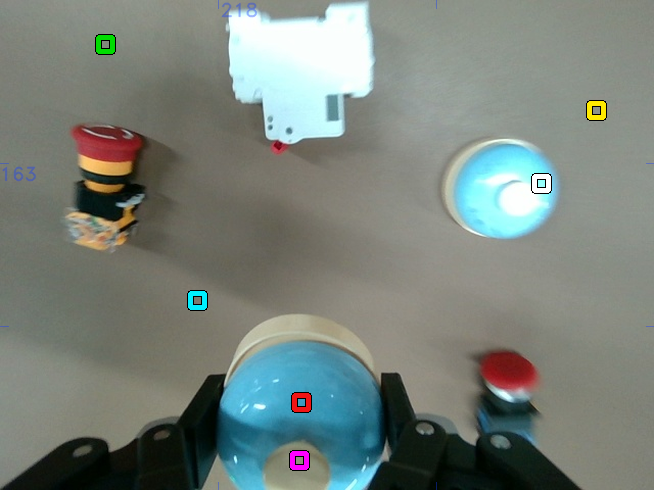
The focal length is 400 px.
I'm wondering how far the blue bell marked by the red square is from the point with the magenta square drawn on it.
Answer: 0.016 m
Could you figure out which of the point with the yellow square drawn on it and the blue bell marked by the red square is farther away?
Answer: the point with the yellow square drawn on it
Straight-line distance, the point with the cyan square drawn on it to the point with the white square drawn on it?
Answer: 0.248 m
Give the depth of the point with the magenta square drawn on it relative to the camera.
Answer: 0.111 m
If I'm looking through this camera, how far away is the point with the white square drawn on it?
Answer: 0.228 m
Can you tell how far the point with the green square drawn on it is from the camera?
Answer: 0.246 m
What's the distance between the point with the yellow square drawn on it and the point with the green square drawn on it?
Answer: 0.310 m
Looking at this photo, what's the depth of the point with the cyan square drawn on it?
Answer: 0.302 m
